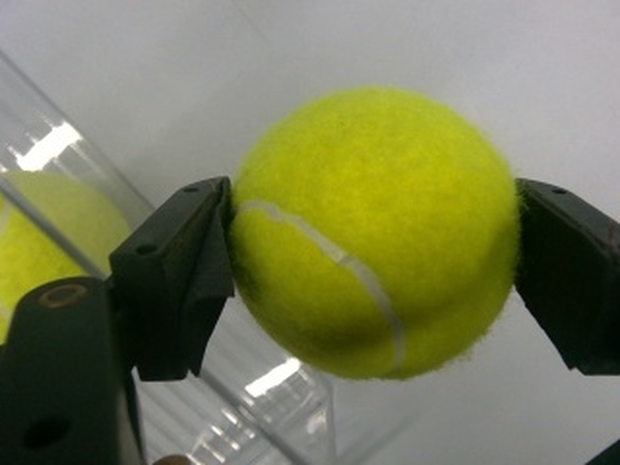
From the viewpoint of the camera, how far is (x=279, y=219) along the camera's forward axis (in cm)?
7.3

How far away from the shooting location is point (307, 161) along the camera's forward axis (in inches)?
2.82

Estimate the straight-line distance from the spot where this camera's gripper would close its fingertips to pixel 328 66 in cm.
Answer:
10.5

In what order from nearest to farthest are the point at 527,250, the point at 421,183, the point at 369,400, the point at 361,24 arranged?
1. the point at 421,183
2. the point at 527,250
3. the point at 361,24
4. the point at 369,400

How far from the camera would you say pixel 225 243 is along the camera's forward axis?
88mm

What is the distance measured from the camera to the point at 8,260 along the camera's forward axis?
136 mm

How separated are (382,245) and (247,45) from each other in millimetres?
151

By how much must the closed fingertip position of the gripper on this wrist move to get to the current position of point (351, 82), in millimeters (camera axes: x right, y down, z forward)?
(4, -62, 80)

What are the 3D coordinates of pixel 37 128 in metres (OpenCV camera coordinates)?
(-0.118, -0.045, 0.195)

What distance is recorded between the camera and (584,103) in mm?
184

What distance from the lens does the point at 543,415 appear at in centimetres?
21.4

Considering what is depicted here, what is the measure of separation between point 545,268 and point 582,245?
1.2 centimetres

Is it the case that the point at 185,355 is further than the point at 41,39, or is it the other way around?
the point at 41,39

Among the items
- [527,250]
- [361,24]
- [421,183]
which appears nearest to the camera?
[421,183]

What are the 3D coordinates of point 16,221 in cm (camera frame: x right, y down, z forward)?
(-8.9, -0.3, 13.7)

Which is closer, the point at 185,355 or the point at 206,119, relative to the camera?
the point at 185,355

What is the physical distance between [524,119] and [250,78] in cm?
12.6

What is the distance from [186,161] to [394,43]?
10.6 centimetres

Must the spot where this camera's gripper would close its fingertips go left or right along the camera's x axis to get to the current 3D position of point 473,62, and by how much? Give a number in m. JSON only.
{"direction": "right", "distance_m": 0.058}

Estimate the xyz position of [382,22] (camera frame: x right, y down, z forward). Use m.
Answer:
(0.032, -0.092, 0.181)

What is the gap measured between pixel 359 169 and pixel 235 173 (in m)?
0.136

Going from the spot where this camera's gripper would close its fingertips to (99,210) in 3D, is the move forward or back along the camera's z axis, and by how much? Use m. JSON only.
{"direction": "forward", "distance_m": 0.058}

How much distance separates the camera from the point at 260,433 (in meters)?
0.219

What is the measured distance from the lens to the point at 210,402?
217mm

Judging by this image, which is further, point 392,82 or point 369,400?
point 369,400

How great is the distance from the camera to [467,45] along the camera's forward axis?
0.181 metres

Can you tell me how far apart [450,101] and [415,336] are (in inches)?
5.69
